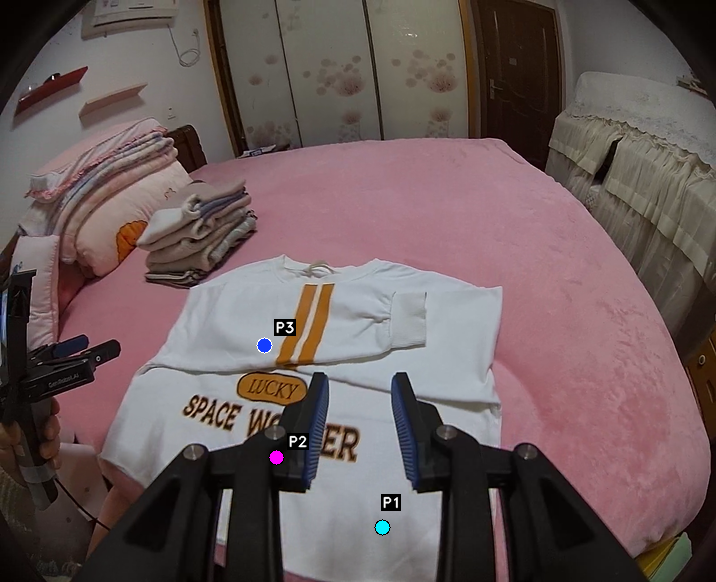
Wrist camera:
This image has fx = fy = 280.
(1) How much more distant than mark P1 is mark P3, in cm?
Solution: Around 15.7 centimetres
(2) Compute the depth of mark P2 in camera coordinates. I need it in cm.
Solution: Around 6.9 centimetres
